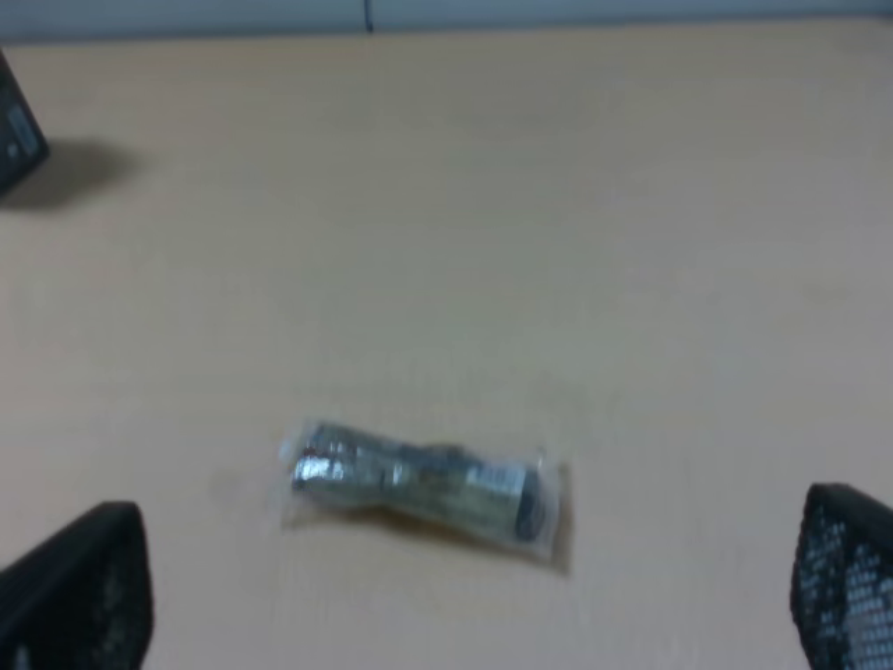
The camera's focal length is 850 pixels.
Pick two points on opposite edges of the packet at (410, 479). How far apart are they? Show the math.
Actual size ≈ 14.1 cm
Endpoints: (282, 448), (559, 515)
Apparent size = sqrt((559 - 282)^2 + (515 - 448)^2) = 285 px
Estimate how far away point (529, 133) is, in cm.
57.6
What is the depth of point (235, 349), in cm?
46.2
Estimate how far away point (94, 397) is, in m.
0.444
